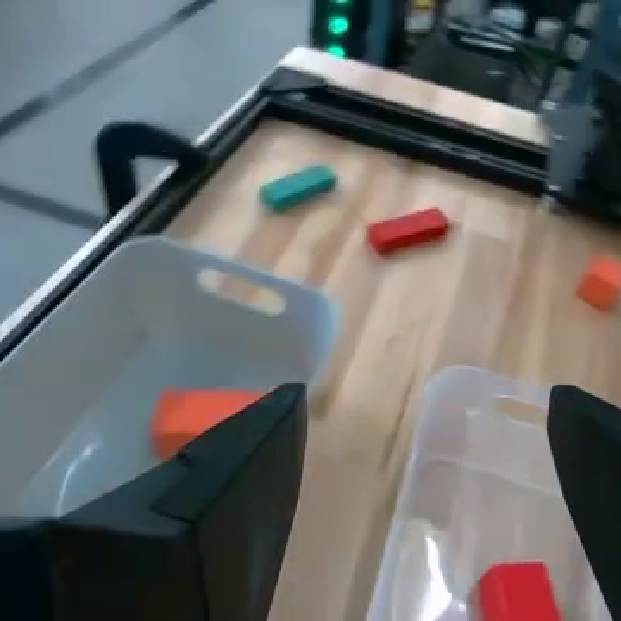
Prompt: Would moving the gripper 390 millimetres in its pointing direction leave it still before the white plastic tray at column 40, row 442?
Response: nope

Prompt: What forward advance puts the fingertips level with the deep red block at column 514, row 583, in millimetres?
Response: 125 millimetres

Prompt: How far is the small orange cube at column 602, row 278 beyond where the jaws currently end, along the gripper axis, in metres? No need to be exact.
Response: 0.36 metres

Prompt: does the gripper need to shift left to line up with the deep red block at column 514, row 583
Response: nope

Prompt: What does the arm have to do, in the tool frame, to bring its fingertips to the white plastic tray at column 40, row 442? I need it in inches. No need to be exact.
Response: 8 inches left, 4 inches down, 7 inches forward

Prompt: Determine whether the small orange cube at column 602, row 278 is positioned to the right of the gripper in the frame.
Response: yep

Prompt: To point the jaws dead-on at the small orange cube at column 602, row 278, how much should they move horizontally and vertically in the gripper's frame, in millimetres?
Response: 173 millimetres right, 77 millimetres down

